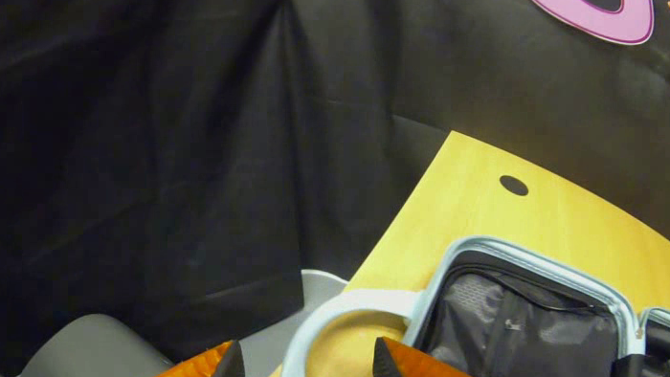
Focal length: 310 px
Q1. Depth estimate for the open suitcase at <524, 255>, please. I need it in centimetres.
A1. 22.1

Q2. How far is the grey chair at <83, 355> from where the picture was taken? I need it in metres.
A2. 0.328

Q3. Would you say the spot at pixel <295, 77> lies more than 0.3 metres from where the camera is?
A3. Yes.

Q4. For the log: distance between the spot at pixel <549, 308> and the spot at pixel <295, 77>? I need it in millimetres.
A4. 609

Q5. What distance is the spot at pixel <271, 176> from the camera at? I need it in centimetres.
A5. 66.2

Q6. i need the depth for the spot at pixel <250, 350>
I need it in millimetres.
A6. 836

